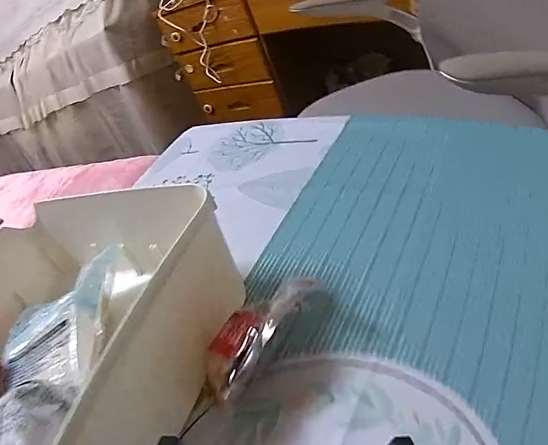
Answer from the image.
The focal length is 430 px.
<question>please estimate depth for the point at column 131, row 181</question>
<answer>around 0.766 m</answer>
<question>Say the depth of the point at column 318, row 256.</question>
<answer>around 0.307 m</answer>
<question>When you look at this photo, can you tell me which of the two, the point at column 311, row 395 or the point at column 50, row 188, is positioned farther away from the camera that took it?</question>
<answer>the point at column 50, row 188</answer>
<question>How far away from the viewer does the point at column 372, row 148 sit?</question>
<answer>around 0.392 m</answer>
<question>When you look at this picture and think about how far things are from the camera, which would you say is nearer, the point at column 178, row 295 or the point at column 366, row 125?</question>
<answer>the point at column 178, row 295</answer>
